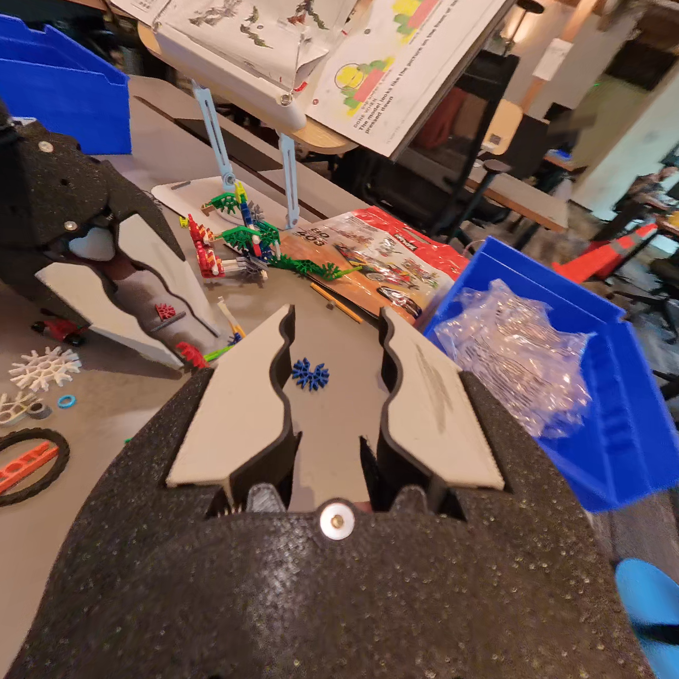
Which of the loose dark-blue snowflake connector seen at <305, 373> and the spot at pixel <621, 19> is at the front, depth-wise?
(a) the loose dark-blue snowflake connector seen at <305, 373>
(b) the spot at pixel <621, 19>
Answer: a
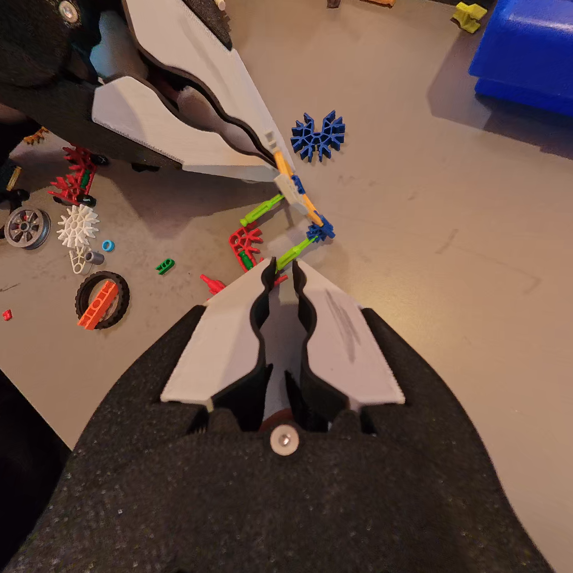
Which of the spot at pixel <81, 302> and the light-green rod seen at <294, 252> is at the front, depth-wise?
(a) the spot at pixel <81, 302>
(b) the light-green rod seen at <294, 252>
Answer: b
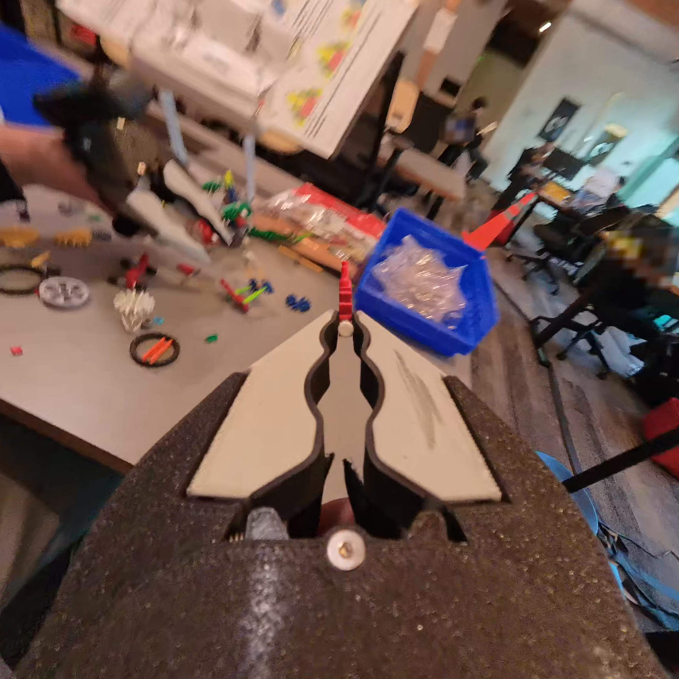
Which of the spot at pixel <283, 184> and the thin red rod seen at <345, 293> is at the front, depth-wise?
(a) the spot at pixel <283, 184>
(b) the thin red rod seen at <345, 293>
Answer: b
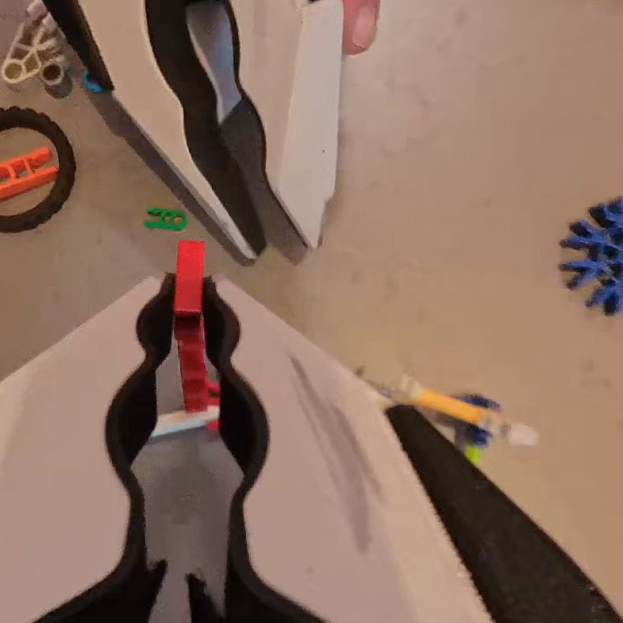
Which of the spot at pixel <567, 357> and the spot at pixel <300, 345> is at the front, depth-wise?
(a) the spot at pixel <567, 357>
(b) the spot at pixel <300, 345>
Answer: b
